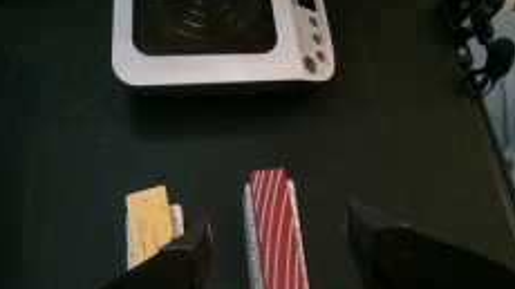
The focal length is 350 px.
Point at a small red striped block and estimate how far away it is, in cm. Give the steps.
Location: (278, 269)
Endpoints: (250, 245), (301, 239)
Span in pixels = √((301 − 250)² + (245 − 239)²) = 51 px
Real span ≈ 3.4 cm
Depth = focal length × real span / span in pixels = 350 × 3.4 / 51 = 23.3 cm
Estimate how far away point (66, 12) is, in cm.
28.5
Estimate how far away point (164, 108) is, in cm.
27.3
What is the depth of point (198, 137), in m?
0.271
